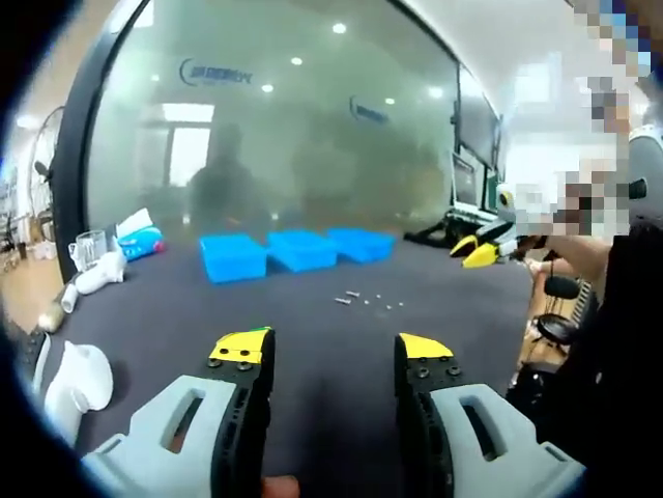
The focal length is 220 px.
- Figure out whether pixel (208, 185) or pixel (521, 229) is nearer the camera. Answer in JSON.
- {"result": "pixel (521, 229)"}
- Pixel (313, 209) and pixel (239, 147): which of them is farther from the lens? Answer in JSON.
- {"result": "pixel (313, 209)"}
- Checking: how far is pixel (347, 127) from my camera right now in metres? Answer in JSON.
- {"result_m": 0.776}
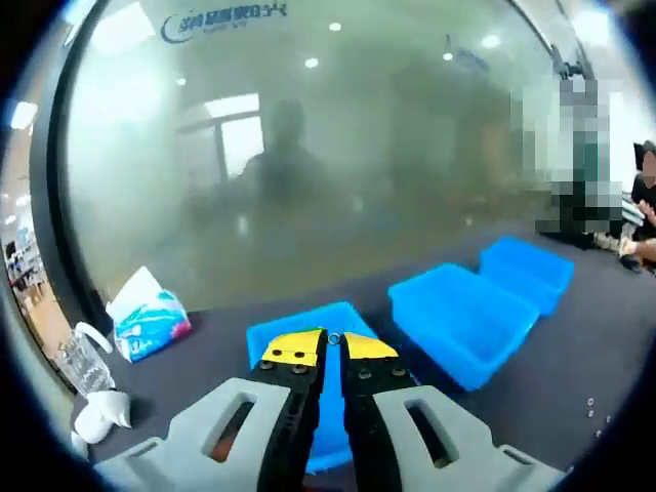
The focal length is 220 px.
- Figure out whether pixel (262, 111) or pixel (330, 173) is nearer the camera. Answer in JSON.
- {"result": "pixel (262, 111)"}
- Pixel (455, 180) and pixel (316, 313): which of them is farther from the lens? Answer in JSON.
- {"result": "pixel (455, 180)"}
- Checking: how far is pixel (233, 371) from my camera right now in metres? Answer in JSON.
- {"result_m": 0.203}
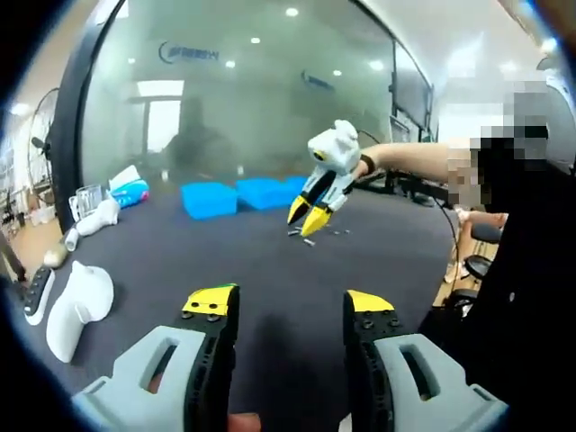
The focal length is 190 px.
- Figure out whether pixel (256, 171) or pixel (412, 257) is nearer the camera. Answer in JSON.
- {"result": "pixel (412, 257)"}
- Pixel (134, 198) and pixel (229, 249): which of them is farther from the lens? Answer in JSON.
- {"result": "pixel (134, 198)"}
- Checking: how far is pixel (219, 79) from my camera right now in metres? Answer in JSON.
- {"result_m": 0.551}
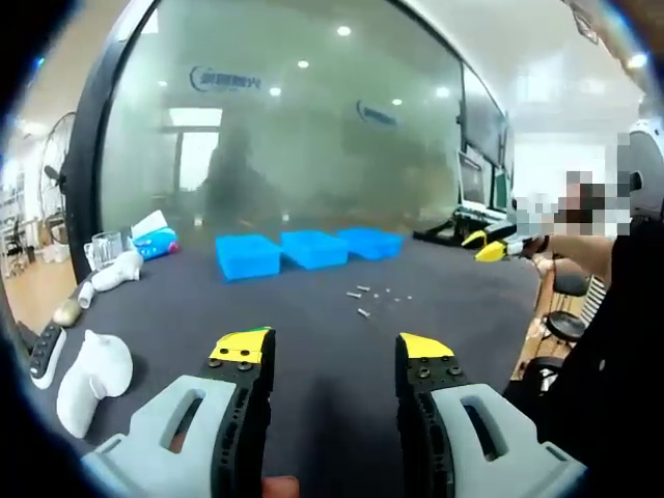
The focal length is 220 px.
- Figure out whether pixel (392, 249) or pixel (243, 370) is nearer the camera. Answer in JSON.
- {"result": "pixel (243, 370)"}
- Pixel (338, 384) and pixel (188, 338): which of them is farther from the lens? Answer in JSON.
- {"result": "pixel (188, 338)"}
- Checking: how far is pixel (215, 261) from my camera right now in metres? Answer in JSON.
- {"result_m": 0.509}
